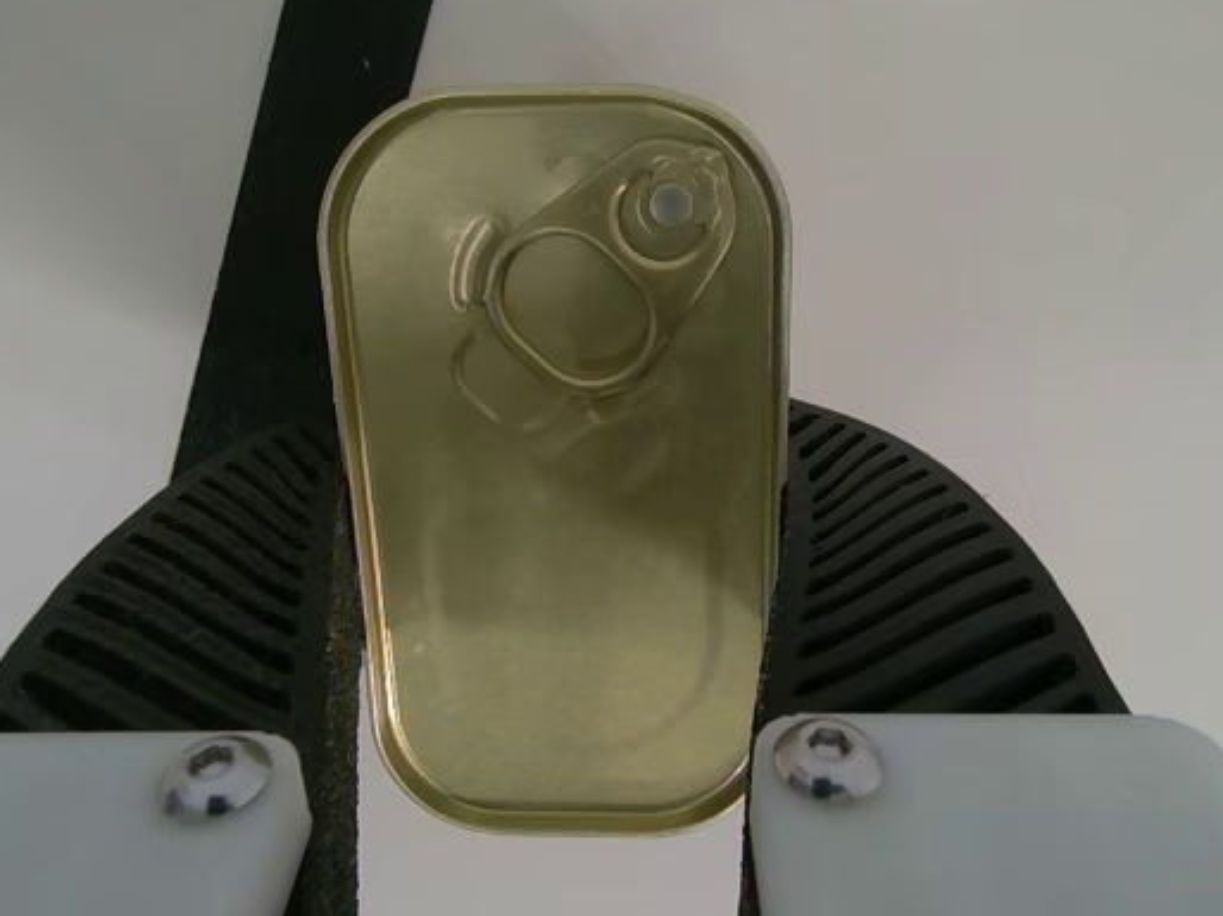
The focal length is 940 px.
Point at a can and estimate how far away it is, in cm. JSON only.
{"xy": [555, 262], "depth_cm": 10.2}
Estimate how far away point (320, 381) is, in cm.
17.2
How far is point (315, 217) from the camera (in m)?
0.168
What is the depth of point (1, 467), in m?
0.161
